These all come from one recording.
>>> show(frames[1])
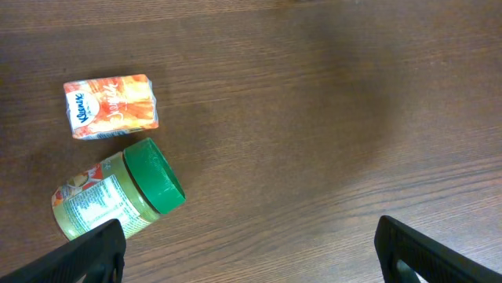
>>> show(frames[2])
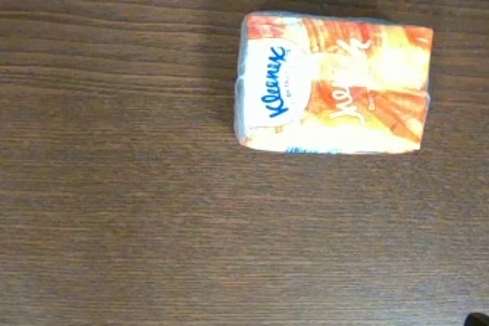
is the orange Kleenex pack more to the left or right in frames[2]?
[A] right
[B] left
A
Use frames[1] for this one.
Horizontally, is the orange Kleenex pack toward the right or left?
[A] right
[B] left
B
